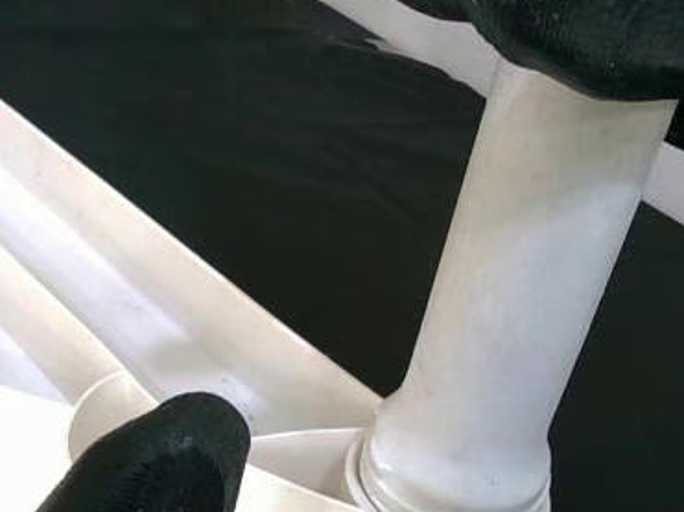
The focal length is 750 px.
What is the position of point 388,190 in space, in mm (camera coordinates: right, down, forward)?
(31, -43, 501)

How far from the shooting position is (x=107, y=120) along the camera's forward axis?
0.510 m

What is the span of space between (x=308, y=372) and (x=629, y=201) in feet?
0.439

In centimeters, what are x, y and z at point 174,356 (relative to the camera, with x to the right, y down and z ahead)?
(-6.4, 3.9, 29.4)

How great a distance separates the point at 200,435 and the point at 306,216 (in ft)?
1.178

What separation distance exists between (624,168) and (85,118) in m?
0.410

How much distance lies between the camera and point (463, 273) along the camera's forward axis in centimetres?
19.0

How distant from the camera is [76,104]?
1.722ft

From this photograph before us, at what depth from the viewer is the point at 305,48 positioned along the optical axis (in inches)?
32.05

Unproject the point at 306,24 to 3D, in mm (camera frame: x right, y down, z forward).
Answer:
(-36, -254, 864)

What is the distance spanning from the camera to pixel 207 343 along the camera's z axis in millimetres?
300

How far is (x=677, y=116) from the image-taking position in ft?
0.550

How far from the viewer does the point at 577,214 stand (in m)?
0.171

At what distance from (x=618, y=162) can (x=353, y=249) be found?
0.858ft

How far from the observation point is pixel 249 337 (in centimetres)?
28.5

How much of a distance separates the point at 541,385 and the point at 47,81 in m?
0.461

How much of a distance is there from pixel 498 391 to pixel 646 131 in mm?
75

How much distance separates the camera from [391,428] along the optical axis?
214mm
